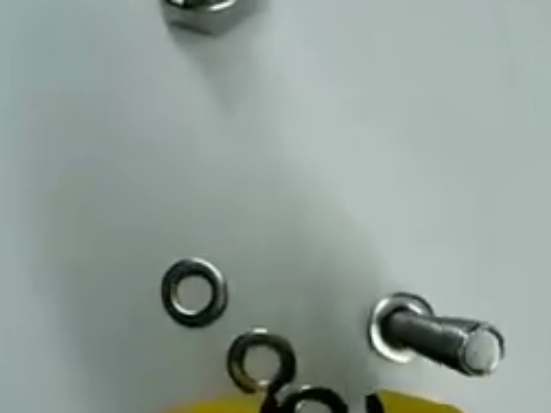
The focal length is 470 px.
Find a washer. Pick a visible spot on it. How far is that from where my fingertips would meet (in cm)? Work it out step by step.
Where the fingertips would meet: at (340, 384), depth ≈ 12.8 cm
Washer: at (186, 269), depth ≈ 12.7 cm
Ahead = object depth − fingertip depth = 12.7 − 12.8 = -0.1 cm
Right of the fingertips ≈ -4.4 cm
Down from the fingertips ≈ -3.4 cm
Distance = √(ahead² + right² + down²) = √((-0.1)² + (-4.4)² + (-3.4)²) = 5.6 cm
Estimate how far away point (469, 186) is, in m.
0.138
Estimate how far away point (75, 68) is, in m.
0.140
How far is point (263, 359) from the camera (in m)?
0.124
